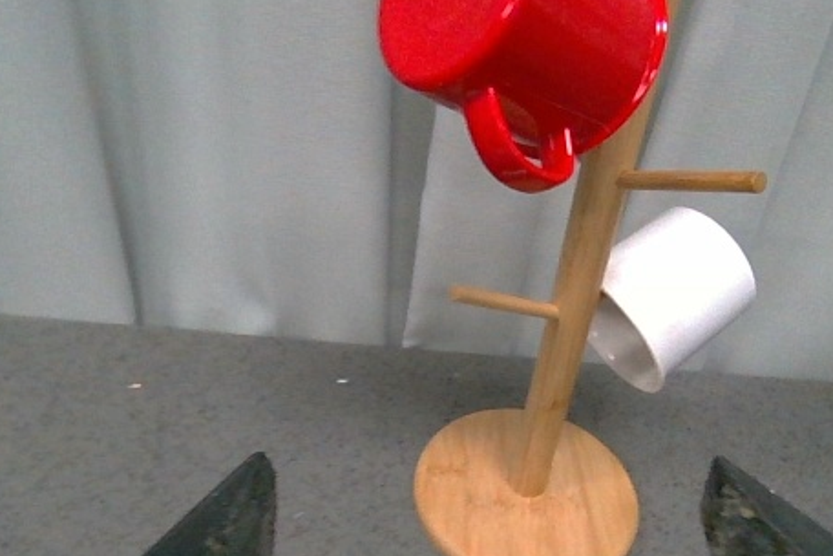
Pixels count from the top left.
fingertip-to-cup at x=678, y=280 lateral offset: Right by 4 inches
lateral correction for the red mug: Right
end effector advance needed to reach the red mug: 6 inches
